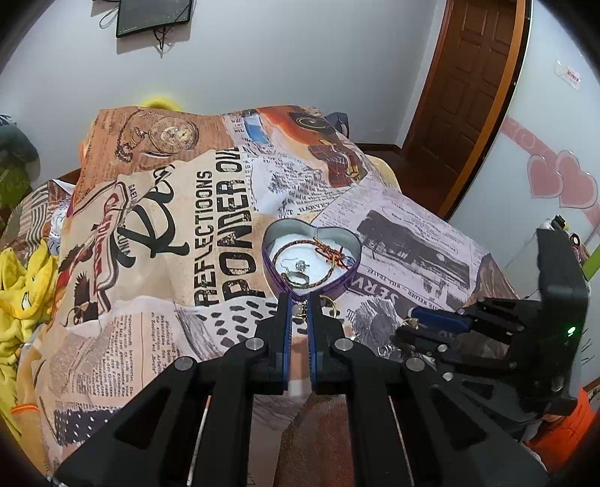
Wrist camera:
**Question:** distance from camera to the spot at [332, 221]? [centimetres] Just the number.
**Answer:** 30.2

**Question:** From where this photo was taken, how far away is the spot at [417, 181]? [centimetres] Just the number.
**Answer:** 175.7

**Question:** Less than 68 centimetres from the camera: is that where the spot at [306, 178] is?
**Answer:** Yep.

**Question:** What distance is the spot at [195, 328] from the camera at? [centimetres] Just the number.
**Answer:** 16.3

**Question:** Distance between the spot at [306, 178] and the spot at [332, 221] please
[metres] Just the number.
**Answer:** 0.093

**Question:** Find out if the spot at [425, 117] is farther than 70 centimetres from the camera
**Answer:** Yep.

